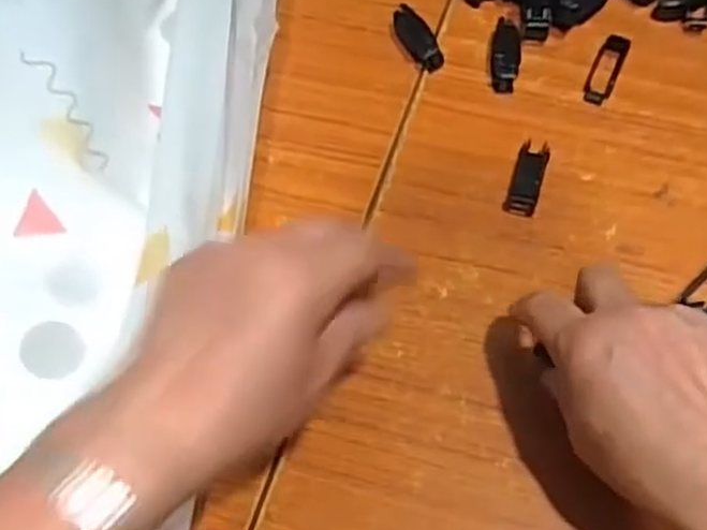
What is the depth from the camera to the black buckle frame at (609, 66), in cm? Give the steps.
Opposite edges: (619, 35), (591, 104)
Real size across the line of sight ≈ 4.8 cm
Size in the image = √((619 − 591)² + (104 − 35)²) = 74 px
Focal length ≈ 770 px
Distance from the camera = focal length × real size / size in the image = 770 × 4.8 / 74 = 49.9 cm
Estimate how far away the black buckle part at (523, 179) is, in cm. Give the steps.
Opposite edges: (544, 143), (524, 217)
Real size across the line of sight ≈ 4.6 cm
Size in the image = √((544 − 524)² + (217 − 143)²) = 77 px
Distance from the camera = focal length × real size / size in the image = 770 × 4.6 / 77 = 46.0 cm
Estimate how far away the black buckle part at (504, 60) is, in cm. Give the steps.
Opposite edges: (508, 18), (501, 94)
Real size across the line of sight ≈ 4.9 cm
Size in the image = √((508 − 501)² + (94 − 18)²) = 76 px
Distance from the camera = focal length × real size / size in the image = 770 × 4.9 / 76 = 49.6 cm
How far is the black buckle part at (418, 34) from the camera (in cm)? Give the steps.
Opposite edges: (394, 10), (439, 69)
Real size across the line of sight ≈ 4.9 cm
Size in the image = √((439 − 394)² + (69 − 10)²) = 74 px
Distance from the camera = focal length × real size / size in the image = 770 × 4.9 / 74 = 51.0 cm
